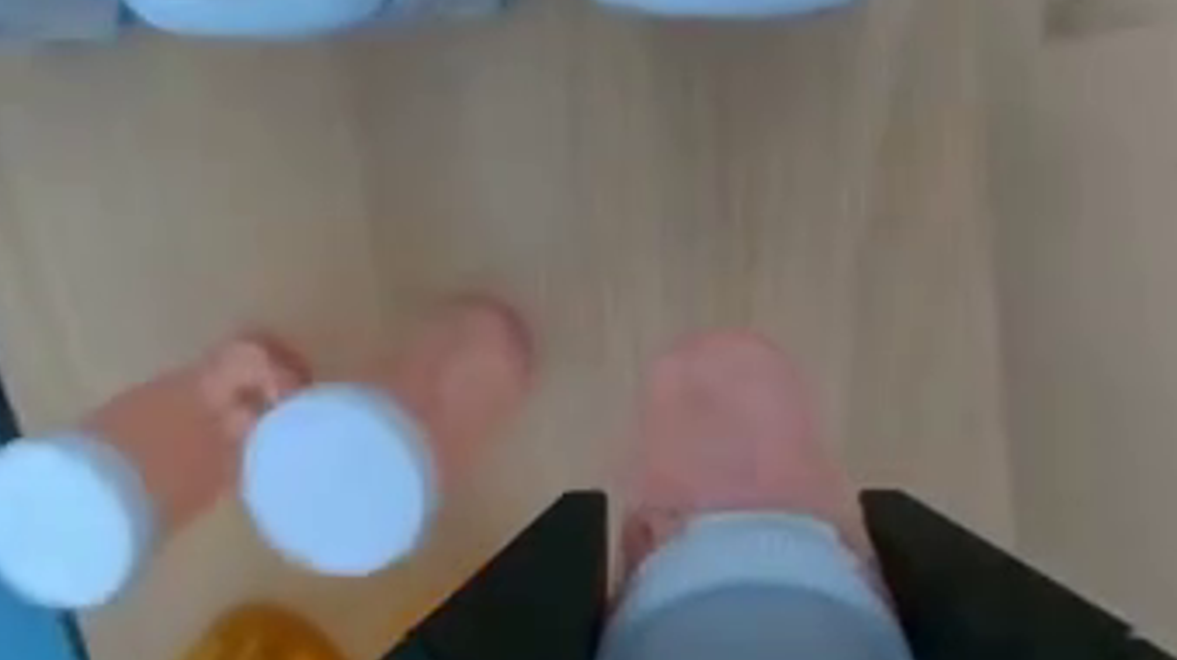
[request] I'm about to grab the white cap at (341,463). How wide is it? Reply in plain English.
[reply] Looks like 28 millimetres.
